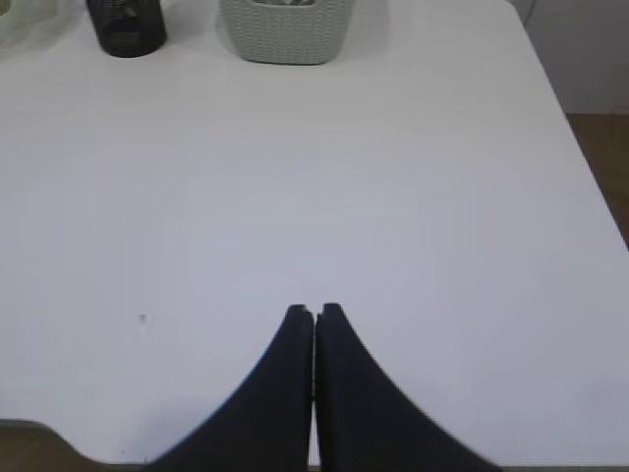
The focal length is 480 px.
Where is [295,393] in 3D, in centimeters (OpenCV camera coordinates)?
(-0.3, 2.9, 7.9)

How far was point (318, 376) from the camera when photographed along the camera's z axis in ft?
0.323

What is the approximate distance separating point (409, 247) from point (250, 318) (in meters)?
0.142

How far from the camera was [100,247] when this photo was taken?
0.397m

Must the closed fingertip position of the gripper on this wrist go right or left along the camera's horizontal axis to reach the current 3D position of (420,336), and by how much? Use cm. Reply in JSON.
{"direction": "right", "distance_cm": 7.7}

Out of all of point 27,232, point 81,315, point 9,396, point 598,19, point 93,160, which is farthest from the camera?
point 598,19

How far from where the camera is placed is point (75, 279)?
37.8 cm

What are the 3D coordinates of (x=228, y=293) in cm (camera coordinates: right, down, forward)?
(-6.7, 5.9, 37.1)

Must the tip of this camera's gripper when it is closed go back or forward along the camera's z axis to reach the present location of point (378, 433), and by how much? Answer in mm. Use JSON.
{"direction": "back", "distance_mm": 54}

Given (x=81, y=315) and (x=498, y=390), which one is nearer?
(x=498, y=390)

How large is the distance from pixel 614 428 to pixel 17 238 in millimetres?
463

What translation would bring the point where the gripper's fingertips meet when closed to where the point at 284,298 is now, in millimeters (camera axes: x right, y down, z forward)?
(-23, 37, 248)

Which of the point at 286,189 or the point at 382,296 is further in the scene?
the point at 286,189

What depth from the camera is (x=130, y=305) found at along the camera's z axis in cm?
36.4

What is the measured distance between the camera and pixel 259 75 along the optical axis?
547mm

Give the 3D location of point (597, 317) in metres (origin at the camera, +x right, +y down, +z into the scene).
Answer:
(0.209, 0.075, 0.362)

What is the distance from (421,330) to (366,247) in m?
0.082

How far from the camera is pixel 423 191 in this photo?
43.8cm

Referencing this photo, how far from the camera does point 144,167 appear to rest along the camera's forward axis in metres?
0.453

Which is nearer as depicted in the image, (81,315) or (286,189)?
(81,315)

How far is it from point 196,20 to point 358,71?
8.90 inches

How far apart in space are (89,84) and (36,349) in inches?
12.10

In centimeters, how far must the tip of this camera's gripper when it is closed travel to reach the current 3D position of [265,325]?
24.2

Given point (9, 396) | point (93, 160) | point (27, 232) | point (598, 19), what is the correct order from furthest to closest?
point (598, 19)
point (93, 160)
point (27, 232)
point (9, 396)

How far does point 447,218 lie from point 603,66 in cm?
126.6

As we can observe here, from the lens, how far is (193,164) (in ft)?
1.497

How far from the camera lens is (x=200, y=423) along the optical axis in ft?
1.027
